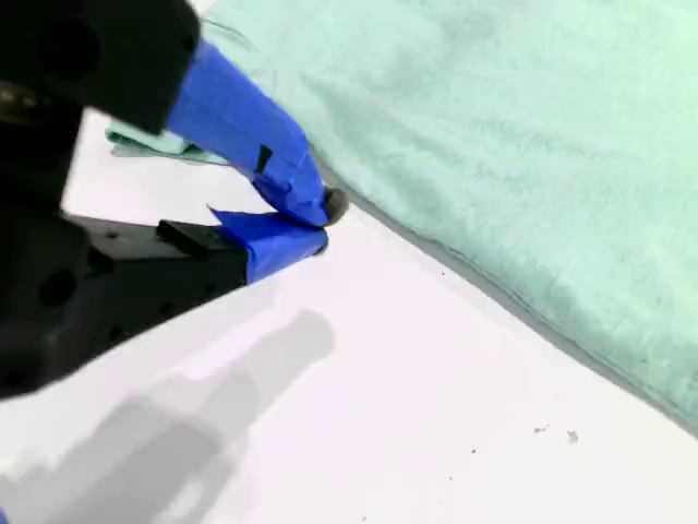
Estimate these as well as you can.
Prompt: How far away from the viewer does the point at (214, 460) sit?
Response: 13.3cm

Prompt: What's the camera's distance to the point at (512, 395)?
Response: 12.7cm

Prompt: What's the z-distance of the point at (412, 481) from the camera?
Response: 11.8cm

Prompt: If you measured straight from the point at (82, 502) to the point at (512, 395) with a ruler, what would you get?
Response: 12.2cm

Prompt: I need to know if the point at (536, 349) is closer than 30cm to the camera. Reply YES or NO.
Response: YES

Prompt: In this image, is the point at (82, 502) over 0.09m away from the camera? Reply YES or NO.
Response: YES

